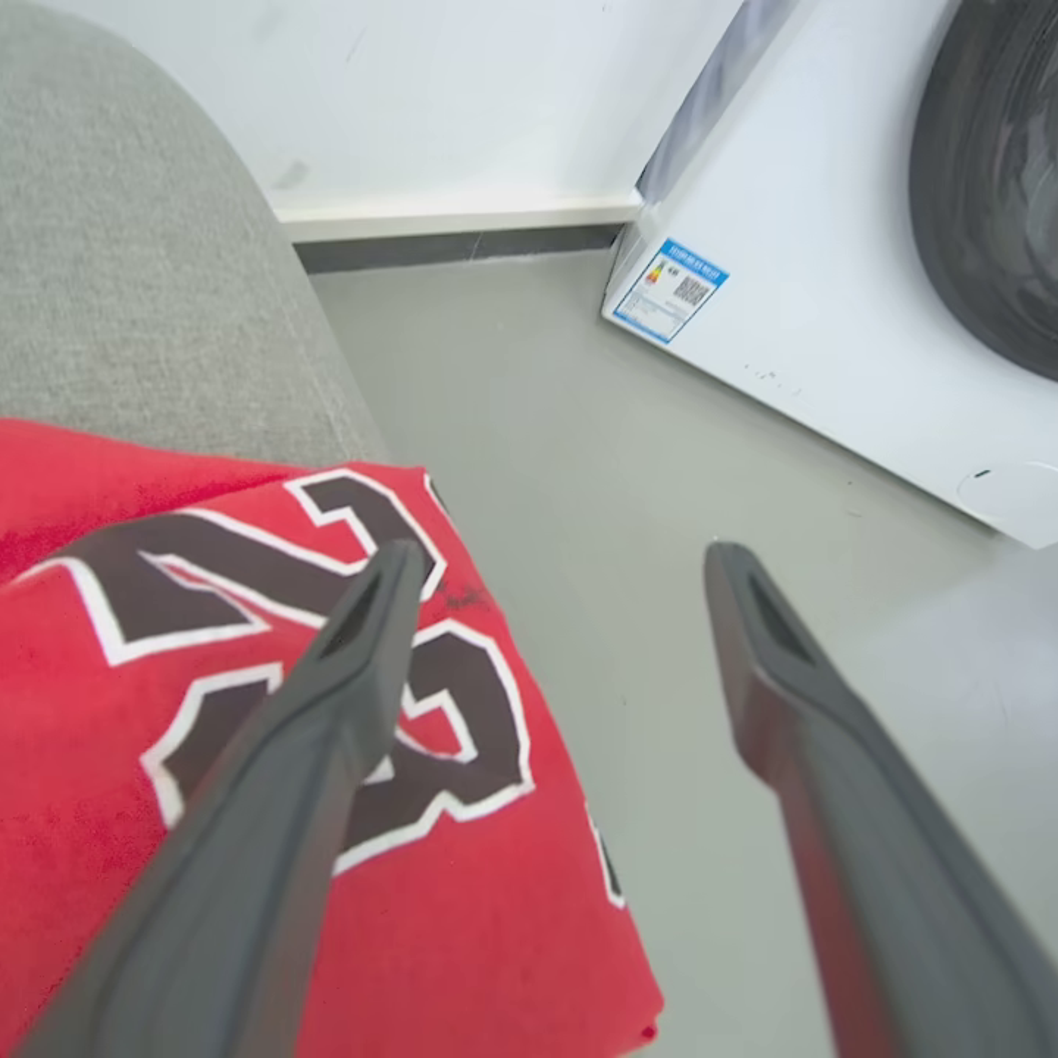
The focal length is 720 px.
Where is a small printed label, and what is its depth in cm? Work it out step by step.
Pixel: (682, 276)
Opposite edges: (641, 331), (698, 256)
Size in the image = √((698 − 641)² + (331 − 256)²) = 94 px
Physical size ≈ 9.0 cm
Distance = focal length × physical size ÷ size in the image = 720 × 9.0 ÷ 94 = 68.9 cm
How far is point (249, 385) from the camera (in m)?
0.19
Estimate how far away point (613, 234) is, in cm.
74.4
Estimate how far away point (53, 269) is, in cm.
17.6
